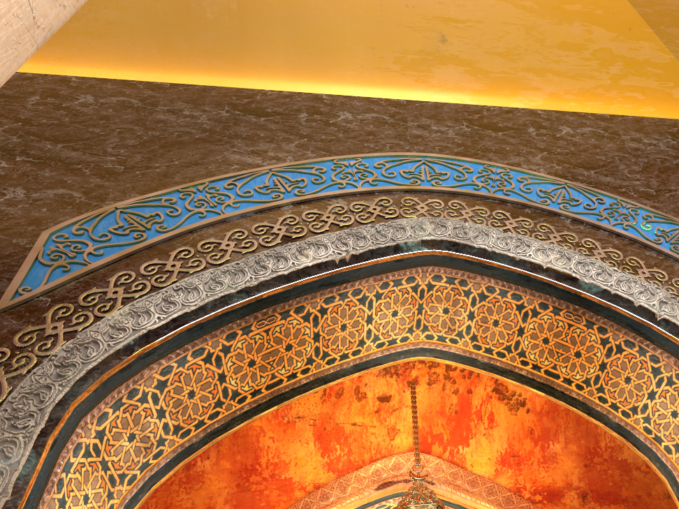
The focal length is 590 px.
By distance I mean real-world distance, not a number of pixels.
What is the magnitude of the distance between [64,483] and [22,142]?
9.18 feet

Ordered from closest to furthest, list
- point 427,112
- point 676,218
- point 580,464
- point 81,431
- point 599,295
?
point 81,431 < point 599,295 < point 676,218 < point 427,112 < point 580,464

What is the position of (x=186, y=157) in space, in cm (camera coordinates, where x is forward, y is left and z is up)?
(489, 110, 71)

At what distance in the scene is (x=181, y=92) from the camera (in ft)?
18.7

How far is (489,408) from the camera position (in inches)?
246

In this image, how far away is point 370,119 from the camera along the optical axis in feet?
17.9

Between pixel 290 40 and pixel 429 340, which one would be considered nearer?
pixel 429 340

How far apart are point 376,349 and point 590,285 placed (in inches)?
66.0

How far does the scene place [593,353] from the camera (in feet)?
12.7

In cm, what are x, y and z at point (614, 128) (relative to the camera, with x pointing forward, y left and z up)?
(545, -261, 125)

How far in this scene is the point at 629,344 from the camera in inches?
143

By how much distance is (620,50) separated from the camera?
18.3ft

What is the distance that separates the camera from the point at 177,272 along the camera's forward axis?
3.87 meters

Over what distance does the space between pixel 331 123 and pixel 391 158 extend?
0.73m

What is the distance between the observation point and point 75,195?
4.49 metres

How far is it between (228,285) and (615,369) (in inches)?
102

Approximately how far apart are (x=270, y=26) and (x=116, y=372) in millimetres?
3572

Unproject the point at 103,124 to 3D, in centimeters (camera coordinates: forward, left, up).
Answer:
(523, 177, 98)

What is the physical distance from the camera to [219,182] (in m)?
4.62

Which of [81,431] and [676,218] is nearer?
[81,431]

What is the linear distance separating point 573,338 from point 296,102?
3.26 meters

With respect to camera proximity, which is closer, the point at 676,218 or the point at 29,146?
the point at 676,218

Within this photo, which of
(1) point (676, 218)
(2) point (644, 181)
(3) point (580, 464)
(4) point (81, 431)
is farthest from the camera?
(3) point (580, 464)
